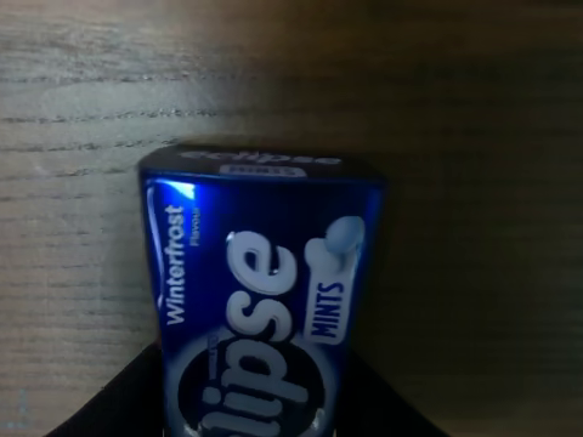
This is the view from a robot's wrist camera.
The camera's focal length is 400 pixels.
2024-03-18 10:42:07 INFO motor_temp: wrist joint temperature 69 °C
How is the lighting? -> Dim, with dark shadows
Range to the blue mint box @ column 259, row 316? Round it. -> Roughly 6 centimetres from the viewpoint.
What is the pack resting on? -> A wood-grain surface
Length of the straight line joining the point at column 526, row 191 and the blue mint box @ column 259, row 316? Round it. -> ~7 centimetres
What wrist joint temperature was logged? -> The logged wrist joint temperature was 69 °C.
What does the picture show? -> A blue pack of Eclipse Winterfrost mints lies on a wood-grain surface, with dark gripper parts at the bottom edge.
